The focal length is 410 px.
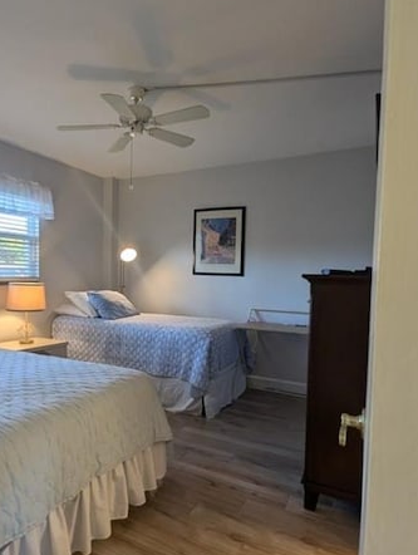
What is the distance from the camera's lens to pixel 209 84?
2.70 meters

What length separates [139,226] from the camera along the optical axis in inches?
197

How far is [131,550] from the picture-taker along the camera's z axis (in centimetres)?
171

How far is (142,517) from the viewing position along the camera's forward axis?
6.40 feet

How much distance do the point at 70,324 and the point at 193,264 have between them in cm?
155

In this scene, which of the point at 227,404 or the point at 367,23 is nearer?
the point at 367,23

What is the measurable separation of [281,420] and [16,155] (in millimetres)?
3356

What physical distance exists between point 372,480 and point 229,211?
4291mm

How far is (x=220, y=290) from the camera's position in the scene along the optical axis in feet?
15.3

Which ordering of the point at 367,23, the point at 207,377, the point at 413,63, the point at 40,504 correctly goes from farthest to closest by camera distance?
the point at 207,377, the point at 367,23, the point at 40,504, the point at 413,63

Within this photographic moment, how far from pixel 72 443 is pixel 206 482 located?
3.44ft

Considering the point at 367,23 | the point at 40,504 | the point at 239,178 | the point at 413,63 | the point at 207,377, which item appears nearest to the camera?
the point at 413,63

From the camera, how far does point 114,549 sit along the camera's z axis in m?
1.71

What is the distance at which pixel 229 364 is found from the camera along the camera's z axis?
12.3ft

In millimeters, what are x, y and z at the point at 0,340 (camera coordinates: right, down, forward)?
(-1954, 598, 3605)

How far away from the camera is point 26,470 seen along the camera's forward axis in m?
1.35

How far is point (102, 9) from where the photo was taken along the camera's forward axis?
190 centimetres

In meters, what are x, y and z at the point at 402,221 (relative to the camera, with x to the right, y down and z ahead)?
(0.16, -0.05, 0.38)

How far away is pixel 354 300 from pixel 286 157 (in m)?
2.68

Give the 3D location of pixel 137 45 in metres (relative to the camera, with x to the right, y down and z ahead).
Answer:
(-0.40, -1.23, 2.22)

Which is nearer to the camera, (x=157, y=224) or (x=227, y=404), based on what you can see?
(x=227, y=404)

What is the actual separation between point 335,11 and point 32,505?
95.8 inches
